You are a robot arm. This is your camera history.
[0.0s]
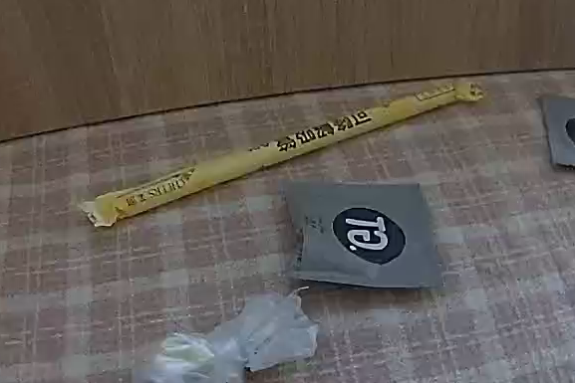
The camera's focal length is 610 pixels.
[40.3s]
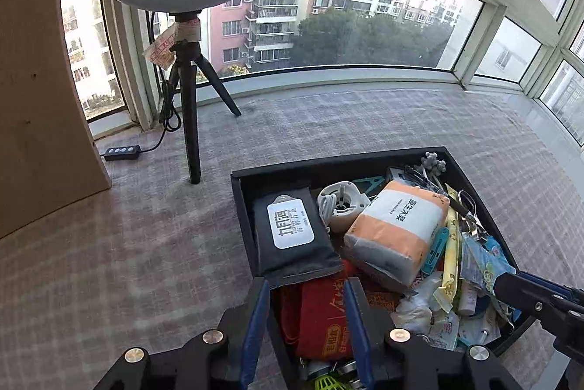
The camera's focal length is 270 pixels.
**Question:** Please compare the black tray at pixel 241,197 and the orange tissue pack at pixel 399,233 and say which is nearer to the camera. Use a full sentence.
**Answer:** In the depth comparison of the black tray at pixel 241,197 and the orange tissue pack at pixel 399,233, the closer one is the orange tissue pack.

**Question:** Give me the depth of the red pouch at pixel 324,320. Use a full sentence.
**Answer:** From where the picture was taken, the red pouch at pixel 324,320 is about 22.0 centimeters away.

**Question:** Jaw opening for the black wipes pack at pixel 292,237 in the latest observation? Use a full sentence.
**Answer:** The true width of the black wipes pack at pixel 292,237 in the latest observation is 7.0 centimeters.

